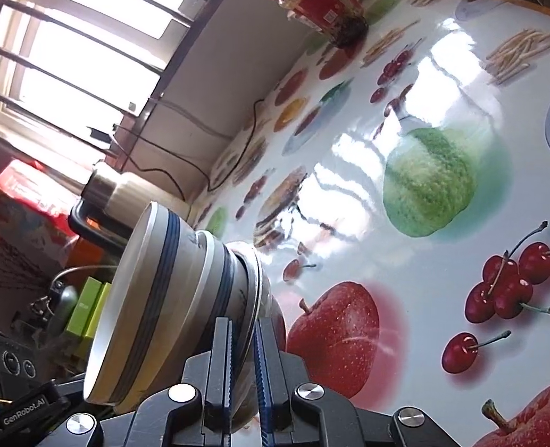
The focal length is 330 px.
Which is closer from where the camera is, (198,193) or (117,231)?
(117,231)

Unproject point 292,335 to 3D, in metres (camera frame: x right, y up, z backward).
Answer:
(0.014, -0.081, -0.227)

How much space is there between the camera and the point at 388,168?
0.230 meters

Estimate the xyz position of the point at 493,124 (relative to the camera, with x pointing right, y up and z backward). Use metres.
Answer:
(0.132, 0.060, -0.157)

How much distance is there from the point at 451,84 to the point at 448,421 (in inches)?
8.48

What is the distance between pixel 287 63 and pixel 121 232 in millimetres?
496

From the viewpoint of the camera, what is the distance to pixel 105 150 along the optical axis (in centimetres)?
79.4

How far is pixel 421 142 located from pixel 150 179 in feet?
2.464

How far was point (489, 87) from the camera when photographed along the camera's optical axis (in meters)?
0.169

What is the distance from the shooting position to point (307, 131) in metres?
0.391

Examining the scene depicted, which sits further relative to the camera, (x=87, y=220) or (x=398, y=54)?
(x=87, y=220)

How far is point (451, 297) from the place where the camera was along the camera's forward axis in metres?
0.140

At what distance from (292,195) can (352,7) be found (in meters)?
0.347

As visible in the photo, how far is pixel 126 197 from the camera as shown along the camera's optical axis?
1.958 feet

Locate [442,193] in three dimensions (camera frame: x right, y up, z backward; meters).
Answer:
(0.099, 0.018, -0.174)

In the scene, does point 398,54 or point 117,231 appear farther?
point 117,231

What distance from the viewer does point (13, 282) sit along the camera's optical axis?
88.5cm

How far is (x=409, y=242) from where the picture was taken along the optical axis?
0.181 meters

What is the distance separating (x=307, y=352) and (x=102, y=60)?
787mm

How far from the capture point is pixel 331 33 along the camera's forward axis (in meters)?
0.401

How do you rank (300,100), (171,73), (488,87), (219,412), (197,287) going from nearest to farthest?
(219,412), (197,287), (488,87), (300,100), (171,73)

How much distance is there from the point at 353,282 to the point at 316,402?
140mm

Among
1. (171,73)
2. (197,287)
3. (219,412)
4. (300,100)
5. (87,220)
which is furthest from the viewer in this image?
(171,73)
